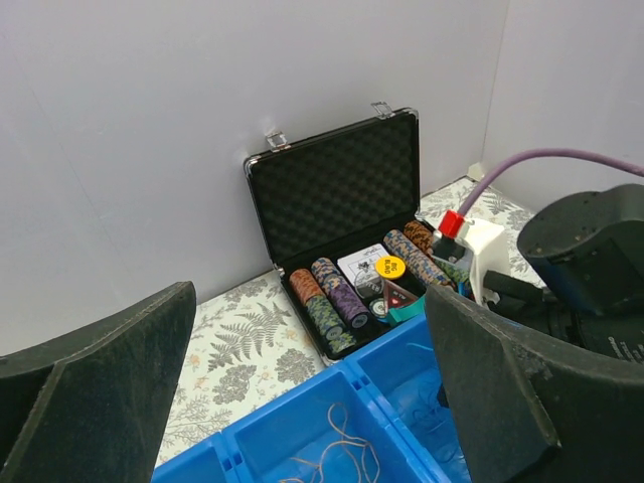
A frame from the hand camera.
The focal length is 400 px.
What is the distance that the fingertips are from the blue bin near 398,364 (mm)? Roughly 398 mm
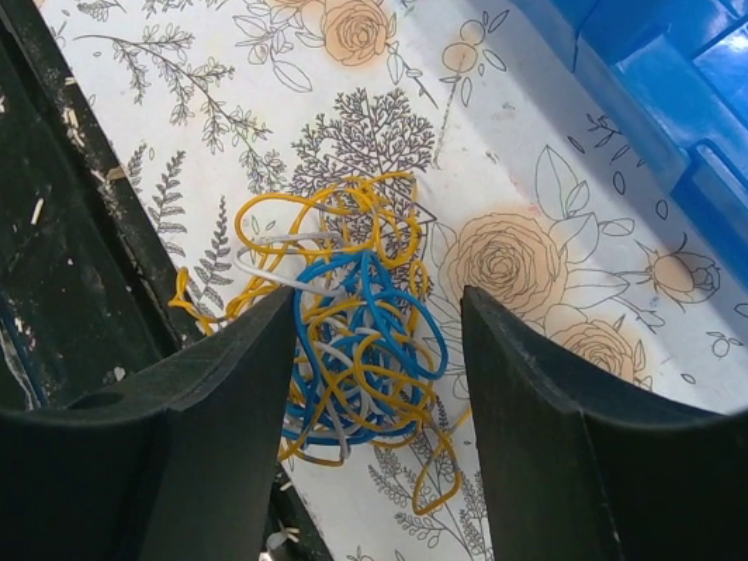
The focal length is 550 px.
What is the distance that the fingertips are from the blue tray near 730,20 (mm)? Roughly 141 mm
